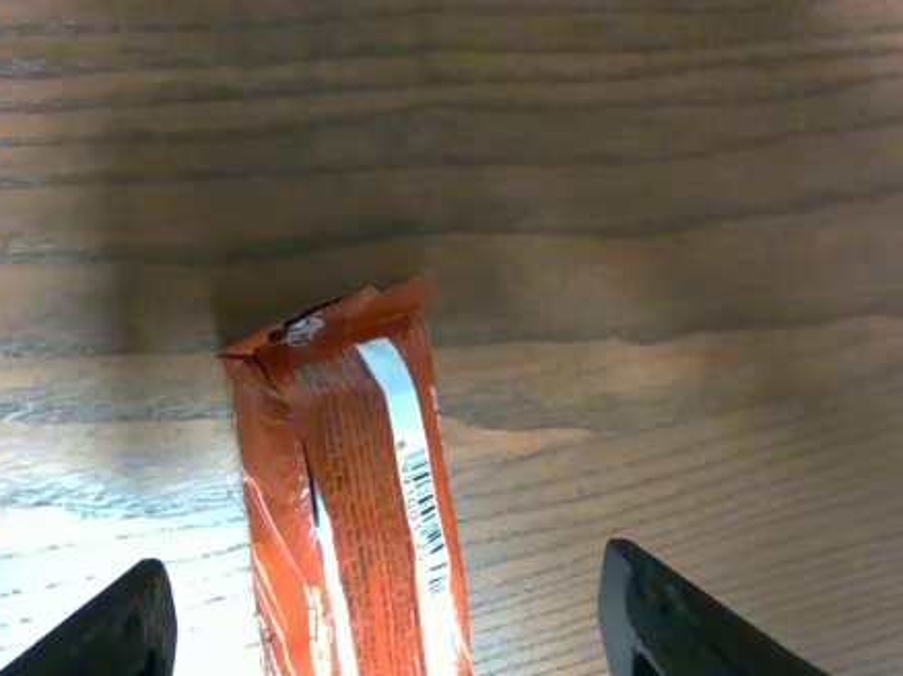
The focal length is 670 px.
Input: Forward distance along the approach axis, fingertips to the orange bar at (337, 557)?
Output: Still 2.5 cm.
